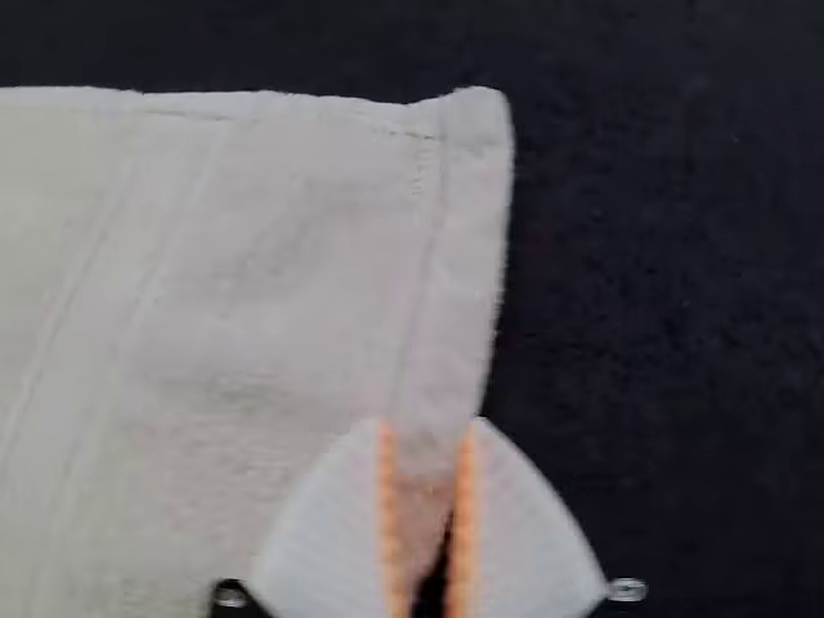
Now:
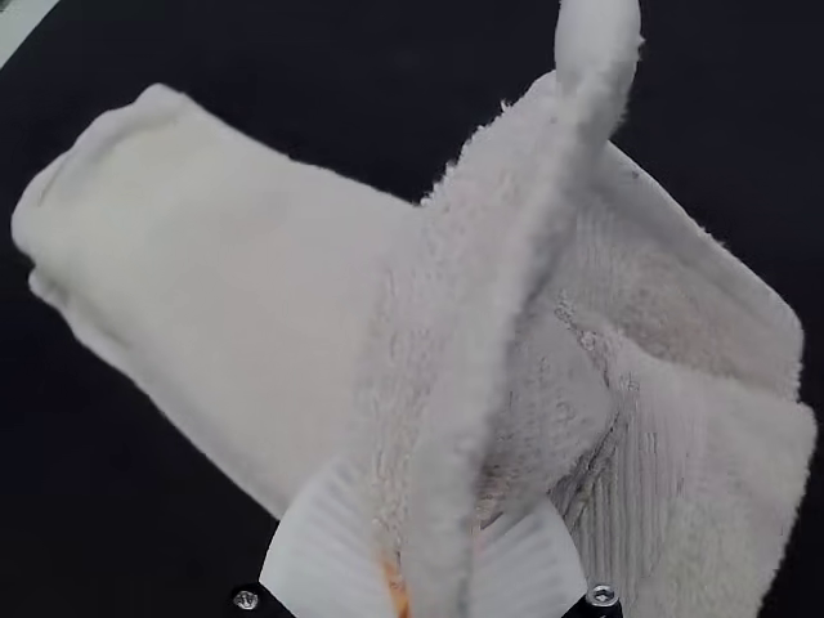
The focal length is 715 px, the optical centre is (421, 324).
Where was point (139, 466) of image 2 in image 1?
out of view
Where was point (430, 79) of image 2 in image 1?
out of view
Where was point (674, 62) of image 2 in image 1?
out of view
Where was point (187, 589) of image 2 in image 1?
out of view
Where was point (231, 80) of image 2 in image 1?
out of view
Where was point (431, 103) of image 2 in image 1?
out of view
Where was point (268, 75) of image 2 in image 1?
out of view
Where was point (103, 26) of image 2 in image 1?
out of view
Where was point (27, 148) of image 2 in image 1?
out of view
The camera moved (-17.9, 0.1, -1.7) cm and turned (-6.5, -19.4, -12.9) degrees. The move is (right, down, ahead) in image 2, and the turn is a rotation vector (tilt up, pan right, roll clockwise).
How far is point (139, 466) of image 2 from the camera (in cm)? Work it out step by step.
Match in image 1: out of view, so can't triangulate
Depth ~ 23.7 cm
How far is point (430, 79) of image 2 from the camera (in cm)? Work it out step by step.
Match in image 1: out of view, so can't triangulate
Depth ~ 27.1 cm
